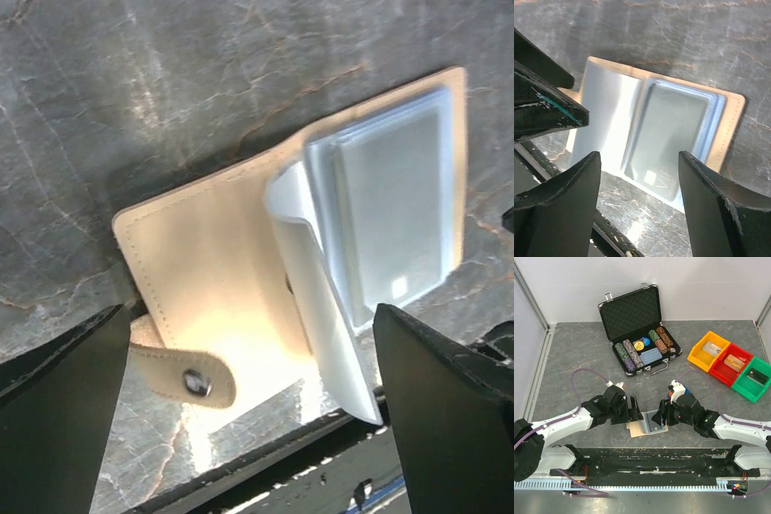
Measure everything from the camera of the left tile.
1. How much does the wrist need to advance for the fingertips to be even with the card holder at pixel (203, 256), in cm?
2.3 centimetres
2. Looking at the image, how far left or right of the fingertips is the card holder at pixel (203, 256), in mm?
17 millimetres to the left
